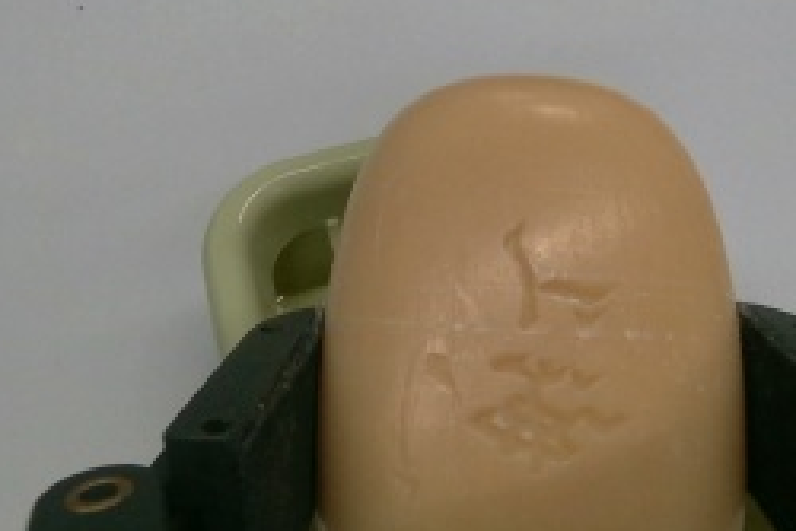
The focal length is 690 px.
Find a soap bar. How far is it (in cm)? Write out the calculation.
Pixel: (530, 414)
Edge pixels: (323, 386), (740, 386)
Size in pixels = 740 - 323 = 417 px
Actual size ≈ 5.0 cm
Distance from the camera = focal length * actual size / size in pixels = 690 * 5.0 / 417 = 8.3 cm
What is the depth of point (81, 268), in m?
0.160
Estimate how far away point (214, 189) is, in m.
0.171
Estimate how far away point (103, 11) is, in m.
0.197
